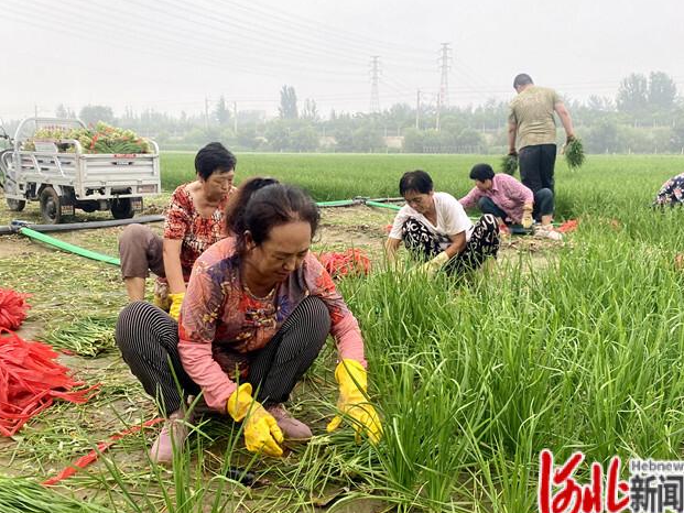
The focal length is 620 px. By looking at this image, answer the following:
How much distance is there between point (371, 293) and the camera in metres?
2.71

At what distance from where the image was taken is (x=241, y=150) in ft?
239

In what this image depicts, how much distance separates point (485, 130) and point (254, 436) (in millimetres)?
79148

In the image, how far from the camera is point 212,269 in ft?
6.27

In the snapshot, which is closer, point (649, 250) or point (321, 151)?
point (649, 250)

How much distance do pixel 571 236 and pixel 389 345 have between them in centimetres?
201

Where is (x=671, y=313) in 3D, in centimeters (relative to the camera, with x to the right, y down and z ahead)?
(131, 22, 247)

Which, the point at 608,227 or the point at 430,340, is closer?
the point at 430,340

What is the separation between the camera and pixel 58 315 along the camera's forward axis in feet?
12.0

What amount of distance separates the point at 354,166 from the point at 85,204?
44.8ft

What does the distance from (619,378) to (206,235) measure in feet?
6.87

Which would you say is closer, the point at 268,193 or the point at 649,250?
the point at 268,193

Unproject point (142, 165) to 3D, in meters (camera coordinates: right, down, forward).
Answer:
(-2.57, -1.17, 8.03)

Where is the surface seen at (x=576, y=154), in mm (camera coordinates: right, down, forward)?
(3053, -1326, 8097)

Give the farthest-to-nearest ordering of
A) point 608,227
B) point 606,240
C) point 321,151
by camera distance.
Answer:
1. point 321,151
2. point 608,227
3. point 606,240

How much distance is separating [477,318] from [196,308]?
1.05 metres

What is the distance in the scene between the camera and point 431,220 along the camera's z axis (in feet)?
12.7

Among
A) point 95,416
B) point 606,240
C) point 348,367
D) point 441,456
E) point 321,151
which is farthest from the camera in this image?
point 321,151

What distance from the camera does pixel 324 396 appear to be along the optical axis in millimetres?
2385

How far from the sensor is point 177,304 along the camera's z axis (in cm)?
264

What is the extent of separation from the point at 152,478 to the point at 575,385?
129cm

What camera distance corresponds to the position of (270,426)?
5.96ft

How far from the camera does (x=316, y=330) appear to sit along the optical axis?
2.07 m
